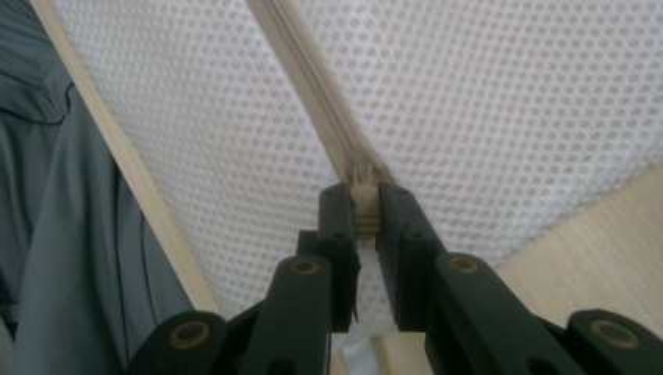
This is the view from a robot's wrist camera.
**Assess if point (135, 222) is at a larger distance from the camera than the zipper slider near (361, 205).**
yes

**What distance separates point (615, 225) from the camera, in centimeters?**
11.9

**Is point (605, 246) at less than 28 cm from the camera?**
yes

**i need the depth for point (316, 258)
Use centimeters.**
7.1

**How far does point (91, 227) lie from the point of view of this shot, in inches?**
8.1

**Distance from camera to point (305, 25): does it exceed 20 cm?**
no

